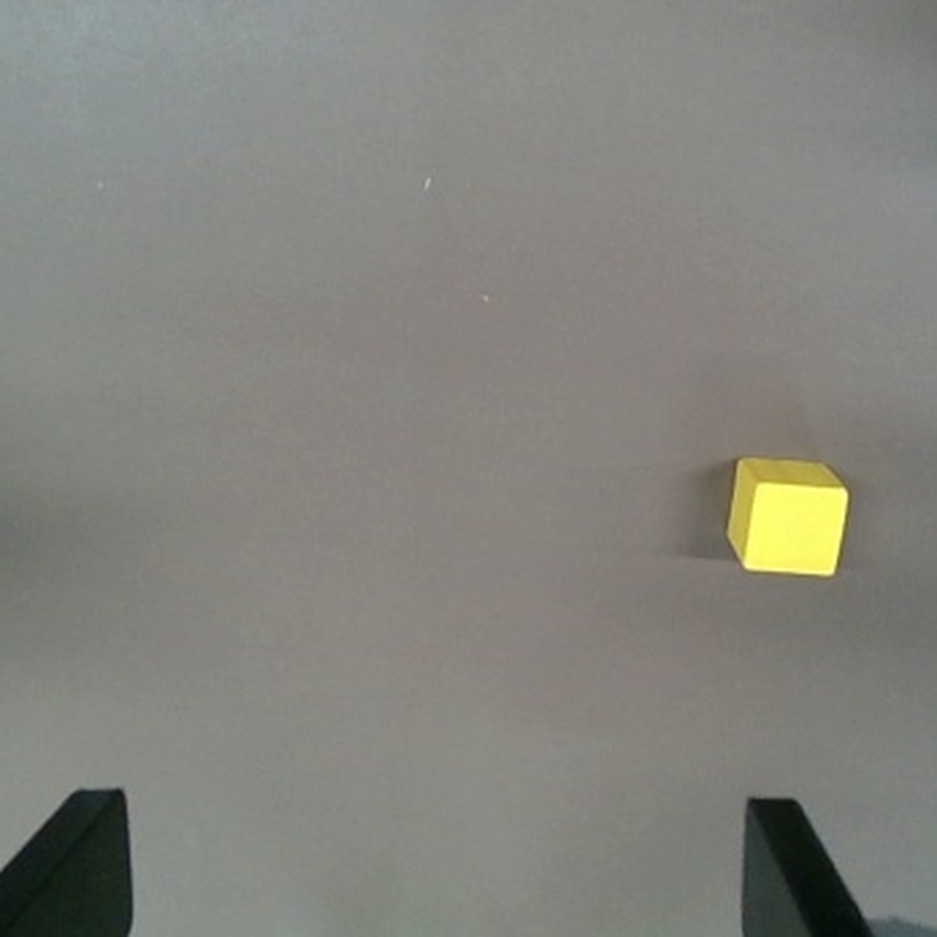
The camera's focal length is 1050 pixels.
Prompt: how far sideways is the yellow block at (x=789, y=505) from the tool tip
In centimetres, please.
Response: 15.7 centimetres to the right.

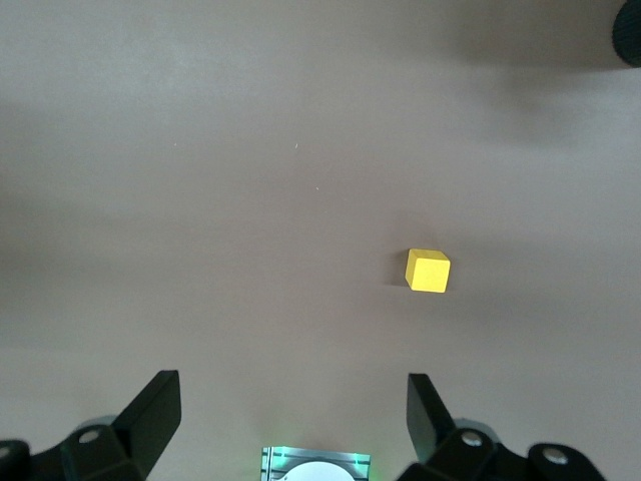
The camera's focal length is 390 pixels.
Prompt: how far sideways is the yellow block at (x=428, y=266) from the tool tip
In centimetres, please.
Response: 16.3 centimetres to the right.

